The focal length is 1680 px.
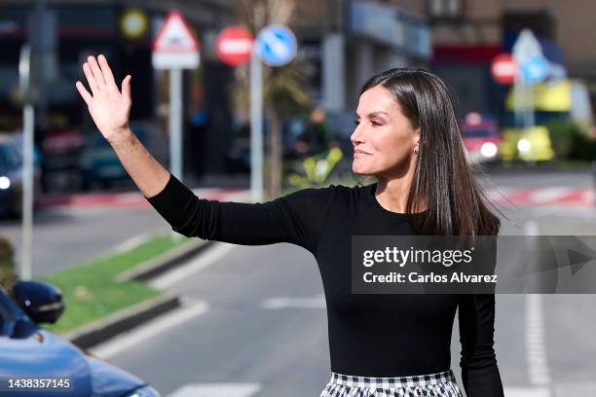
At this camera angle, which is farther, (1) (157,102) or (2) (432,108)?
(1) (157,102)

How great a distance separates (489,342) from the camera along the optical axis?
14.1ft

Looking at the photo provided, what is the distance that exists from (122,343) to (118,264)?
6.09m

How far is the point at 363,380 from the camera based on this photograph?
4098mm

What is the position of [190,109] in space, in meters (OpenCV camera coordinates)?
(-3.37, -2.79, 52.50)

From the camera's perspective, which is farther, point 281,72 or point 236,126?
point 236,126

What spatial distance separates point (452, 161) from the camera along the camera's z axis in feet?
13.9

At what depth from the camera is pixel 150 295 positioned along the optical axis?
16.9 m

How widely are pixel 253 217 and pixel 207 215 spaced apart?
15 centimetres

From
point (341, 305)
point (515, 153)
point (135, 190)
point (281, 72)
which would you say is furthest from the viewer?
point (515, 153)

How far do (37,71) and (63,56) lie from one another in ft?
95.0

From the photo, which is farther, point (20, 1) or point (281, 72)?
point (20, 1)

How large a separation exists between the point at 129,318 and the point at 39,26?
3178 centimetres

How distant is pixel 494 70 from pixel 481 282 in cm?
7468

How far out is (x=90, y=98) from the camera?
13.0 ft

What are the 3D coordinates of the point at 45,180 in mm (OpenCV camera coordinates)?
(-5925, -422, 39281)

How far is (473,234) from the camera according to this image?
13.8 feet

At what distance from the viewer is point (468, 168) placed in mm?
4262

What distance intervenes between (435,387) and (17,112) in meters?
43.0

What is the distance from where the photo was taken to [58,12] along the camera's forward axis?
46.3 metres

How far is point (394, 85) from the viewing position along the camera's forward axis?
421cm

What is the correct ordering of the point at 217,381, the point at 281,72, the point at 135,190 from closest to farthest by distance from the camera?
the point at 217,381 → the point at 281,72 → the point at 135,190

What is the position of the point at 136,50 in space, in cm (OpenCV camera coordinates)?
(-460, -424, 4778)
